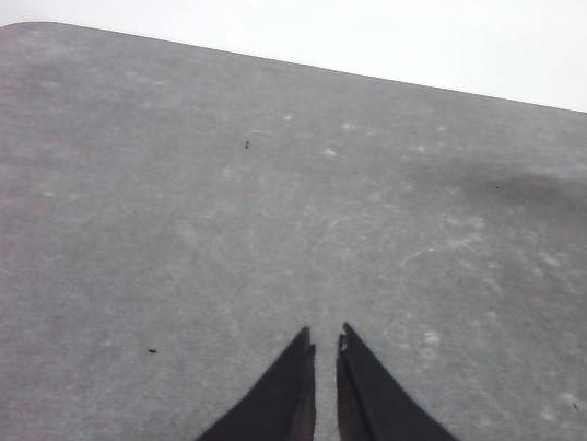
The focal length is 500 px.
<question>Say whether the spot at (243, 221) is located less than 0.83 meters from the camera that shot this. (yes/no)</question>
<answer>yes</answer>
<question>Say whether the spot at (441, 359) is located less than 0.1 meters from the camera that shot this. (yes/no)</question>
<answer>no</answer>
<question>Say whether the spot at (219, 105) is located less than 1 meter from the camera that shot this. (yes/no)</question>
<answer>yes</answer>
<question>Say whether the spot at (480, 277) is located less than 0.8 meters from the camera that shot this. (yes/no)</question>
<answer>yes</answer>
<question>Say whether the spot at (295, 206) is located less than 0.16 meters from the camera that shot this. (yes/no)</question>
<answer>no</answer>
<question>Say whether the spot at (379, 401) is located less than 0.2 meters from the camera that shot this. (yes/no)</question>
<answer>yes</answer>
